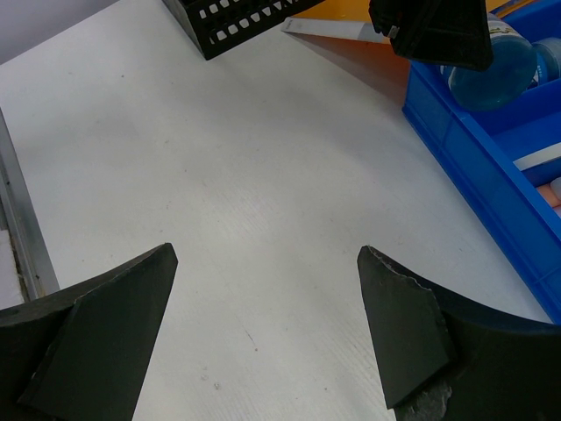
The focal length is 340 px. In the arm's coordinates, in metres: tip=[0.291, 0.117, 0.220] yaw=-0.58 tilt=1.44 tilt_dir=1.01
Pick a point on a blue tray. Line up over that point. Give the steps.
Blue tray: at (476, 146)
Spot straight below the gripper: (307, 346)
Error right in the image ≈ 0.164 m
Error up in the image ≈ 0.151 m
Image right, in the arm's axes = (cos(yaw), sin(yaw)) = (cos(-0.58), sin(-0.58)) = (0.836, -0.548)
Image up, in the arm's axes = (-sin(yaw), cos(yaw)) = (0.548, 0.836)
Move = error right * image right + error up * image up = 0.164 * (0.836, -0.548) + 0.151 * (0.548, 0.836) = (0.220, 0.036) m
Target = tip + move = (0.291, 0.117) + (0.220, 0.036) = (0.511, 0.153) m
Distance to move = sqrt(0.220^2 + 0.036^2) = 0.223 m
Lined up to begin with (within 0.02 m)? 0.223 >= 0.02, so no
